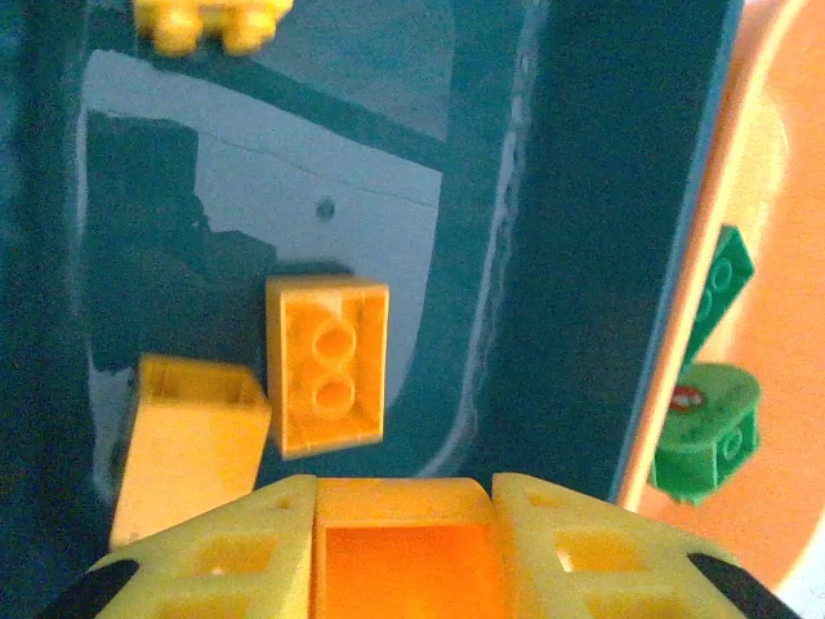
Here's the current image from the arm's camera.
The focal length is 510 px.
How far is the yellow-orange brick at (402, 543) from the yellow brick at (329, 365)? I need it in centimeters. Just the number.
6.7
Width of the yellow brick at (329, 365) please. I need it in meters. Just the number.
0.033
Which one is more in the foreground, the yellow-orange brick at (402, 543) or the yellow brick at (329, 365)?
yellow-orange brick
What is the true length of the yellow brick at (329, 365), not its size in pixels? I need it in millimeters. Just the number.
51
